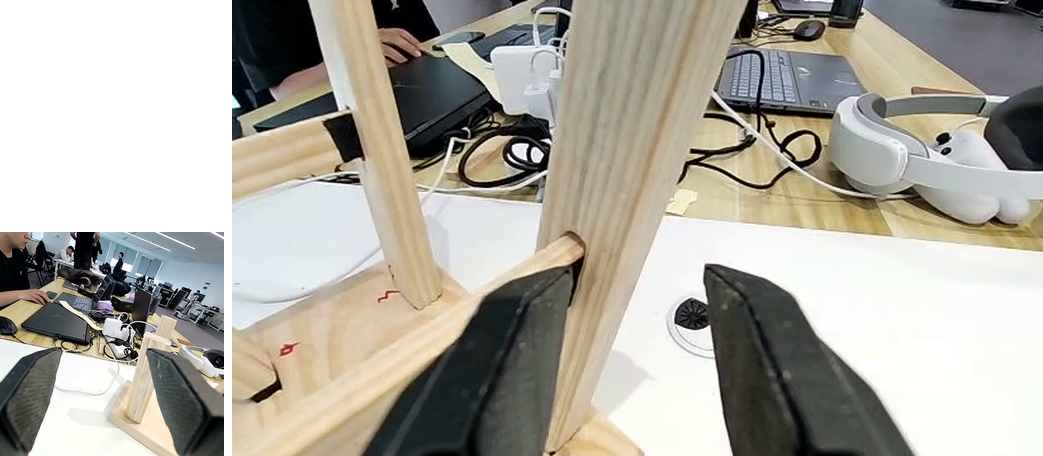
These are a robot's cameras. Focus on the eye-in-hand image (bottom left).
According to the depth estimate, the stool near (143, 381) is 29 cm from the camera.
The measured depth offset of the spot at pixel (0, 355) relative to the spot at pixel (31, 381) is 33 cm.
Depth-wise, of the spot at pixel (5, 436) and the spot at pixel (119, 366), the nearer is the spot at pixel (5, 436).
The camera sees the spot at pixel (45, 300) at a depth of 84 cm.
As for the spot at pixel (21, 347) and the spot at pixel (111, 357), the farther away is the spot at pixel (111, 357).
